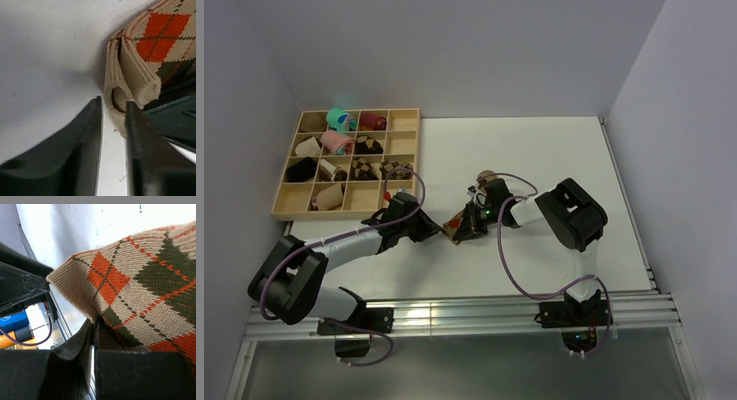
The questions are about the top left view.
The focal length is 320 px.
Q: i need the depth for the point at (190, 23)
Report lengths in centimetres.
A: 20.6
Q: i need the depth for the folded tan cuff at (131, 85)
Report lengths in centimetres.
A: 17.3
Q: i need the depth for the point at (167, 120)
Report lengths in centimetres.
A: 20.4
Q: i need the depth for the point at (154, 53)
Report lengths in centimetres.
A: 20.1
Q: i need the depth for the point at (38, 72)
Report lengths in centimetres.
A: 16.0
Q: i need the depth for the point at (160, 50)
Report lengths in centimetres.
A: 20.3
